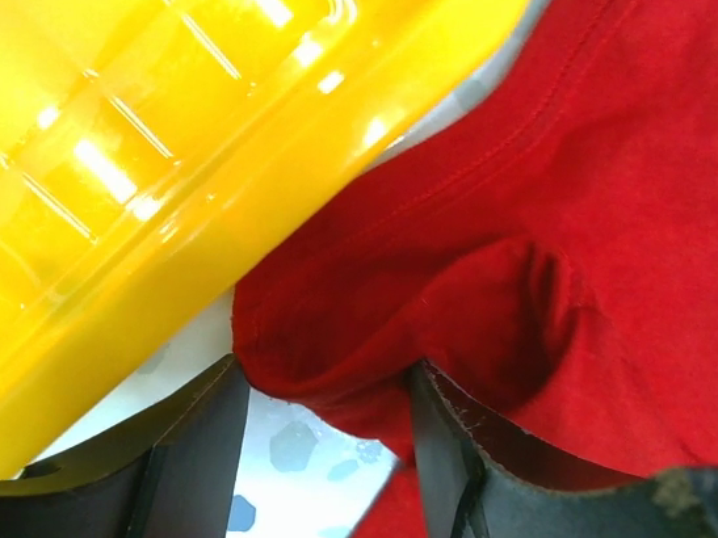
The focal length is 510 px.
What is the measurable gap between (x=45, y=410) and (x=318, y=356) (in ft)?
0.244

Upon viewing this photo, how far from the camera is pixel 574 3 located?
0.131 metres

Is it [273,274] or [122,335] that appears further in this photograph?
[273,274]

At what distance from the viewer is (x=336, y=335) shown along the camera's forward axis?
0.144 metres

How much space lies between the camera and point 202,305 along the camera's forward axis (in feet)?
0.259

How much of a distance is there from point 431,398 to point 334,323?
0.043 metres

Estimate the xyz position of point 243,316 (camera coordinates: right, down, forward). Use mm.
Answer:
(-32, 13, 142)

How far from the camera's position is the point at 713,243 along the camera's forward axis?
15.4 cm

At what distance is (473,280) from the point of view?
0.144 m

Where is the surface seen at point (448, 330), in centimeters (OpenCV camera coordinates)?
(2.6, 1.8, 14.7)

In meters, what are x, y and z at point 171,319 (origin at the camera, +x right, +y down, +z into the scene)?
(-0.029, 0.008, 0.079)

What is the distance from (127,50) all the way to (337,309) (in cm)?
8.2

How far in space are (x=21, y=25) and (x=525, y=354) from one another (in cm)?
15.0

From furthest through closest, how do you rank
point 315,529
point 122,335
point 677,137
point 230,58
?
1. point 315,529
2. point 677,137
3. point 230,58
4. point 122,335

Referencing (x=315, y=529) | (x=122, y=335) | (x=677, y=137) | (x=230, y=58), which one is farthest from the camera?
(x=315, y=529)

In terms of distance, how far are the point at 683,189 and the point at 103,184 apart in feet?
0.516

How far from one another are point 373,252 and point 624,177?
73mm

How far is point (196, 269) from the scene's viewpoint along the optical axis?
0.077 meters

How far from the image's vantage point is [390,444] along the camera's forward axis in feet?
0.534

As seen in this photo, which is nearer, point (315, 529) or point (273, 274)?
point (273, 274)

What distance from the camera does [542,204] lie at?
142mm

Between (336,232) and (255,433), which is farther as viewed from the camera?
(255,433)

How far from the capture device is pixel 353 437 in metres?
0.164
